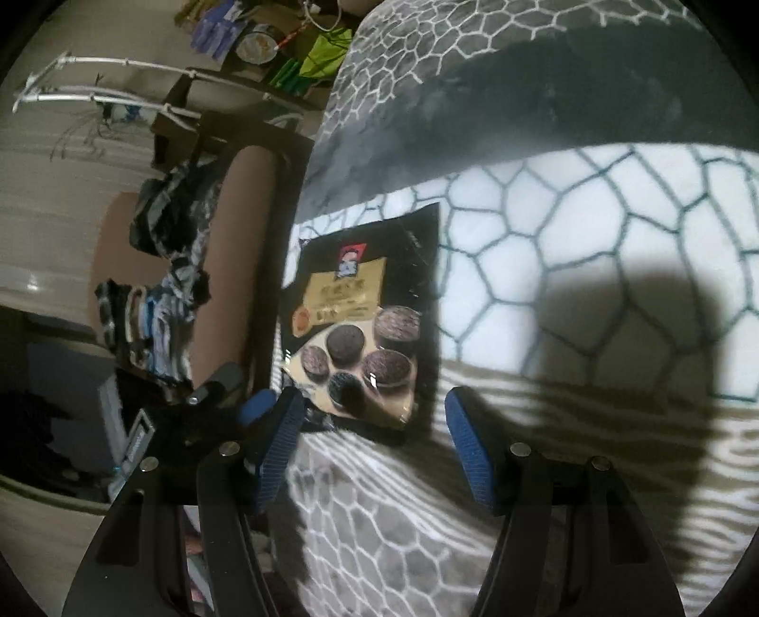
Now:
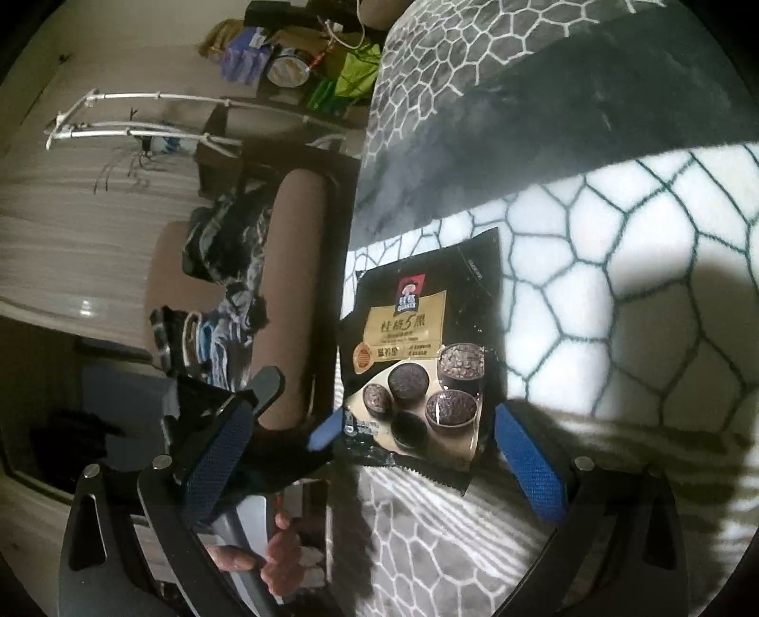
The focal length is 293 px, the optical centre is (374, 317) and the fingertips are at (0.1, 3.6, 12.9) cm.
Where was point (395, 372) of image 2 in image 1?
[333, 333]
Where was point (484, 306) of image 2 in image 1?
[420, 273]
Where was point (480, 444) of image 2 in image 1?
[414, 404]
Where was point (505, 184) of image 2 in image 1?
[449, 164]
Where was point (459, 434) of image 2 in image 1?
[394, 393]
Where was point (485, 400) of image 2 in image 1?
[419, 362]
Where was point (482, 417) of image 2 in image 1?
[417, 380]
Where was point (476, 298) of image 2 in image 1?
[413, 266]
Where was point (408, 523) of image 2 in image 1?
[347, 490]
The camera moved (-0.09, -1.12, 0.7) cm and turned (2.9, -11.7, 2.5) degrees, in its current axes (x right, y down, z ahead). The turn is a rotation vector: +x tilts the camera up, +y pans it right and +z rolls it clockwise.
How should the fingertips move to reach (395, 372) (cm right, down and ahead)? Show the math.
Same point in image 1: (333, 333)
Lens distortion: small
With the camera's turn undone = (333, 333) rotated by (-2.9, 11.7, -2.5) degrees = (394, 348)
Parallax in y = 348 − 372 = -24 px
Pixels from centre = 348 − 317 = 31 px
Depth = (focal length × move down − pixels from centre × move ahead) / parallax = (293 × (-1.12) − 31 × 0.7) / (-24) = (-328.16 − 21.7) / (-24) = -349.86 / (-24) = 14.6 cm
Right of the camera = (x − centre x) × depth / focal length = (395 − 374) × 14.6 / 293 = 1.0 cm
Down from the camera = (y − centre y) × depth / focal length = (372 − 317) × 14.6 / 293 = 2.7 cm
From the fingertips = (right, down, depth) − fingertips = (1.0, 2.7, 14.6) − (0.1, 3.6, 12.9) = (0.9, -0.9, 1.7) cm
Between the fingers? no
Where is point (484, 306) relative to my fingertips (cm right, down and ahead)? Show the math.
Same point in image 1: (420, 273)
Lens distortion: small
With the camera's turn undone = (420, 273) rotated by (-2.9, 11.7, -2.5) degrees = (482, 283)
Parallax in y = 283 − 306 = -23 px
Pixels from centre = 283 − 317 = -34 px
Depth = (focal length × move down − pixels from centre × move ahead) / parallax = (293 × (-1.12) − (-34) × 0.7) / (-23) = (-328.16 − (-23.8)) / (-23) = -304.36 / (-23) = 13.2 cm
Right of the camera ≈ 5.2 cm
Down from the camera ≈ -0.5 cm
From the fingertips = (right, down, depth) − fingertips = (5.2, -0.5, 13.2) − (0.1, 3.6, 12.9) = (5.1, -4.1, 0.3) cm
Between the fingers? no
